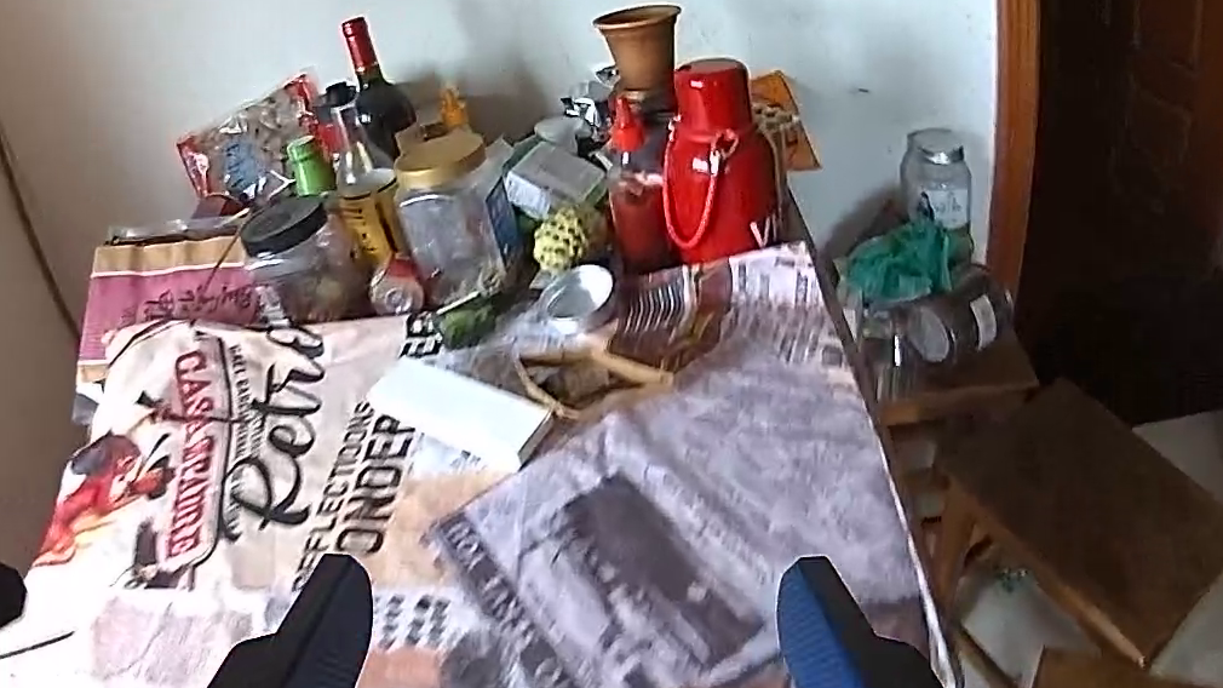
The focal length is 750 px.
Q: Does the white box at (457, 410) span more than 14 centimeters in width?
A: No
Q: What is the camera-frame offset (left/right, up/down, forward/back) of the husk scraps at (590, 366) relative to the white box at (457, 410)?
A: 10.4 centimeters right; 3.4 centimeters up; 0.3 centimeters back
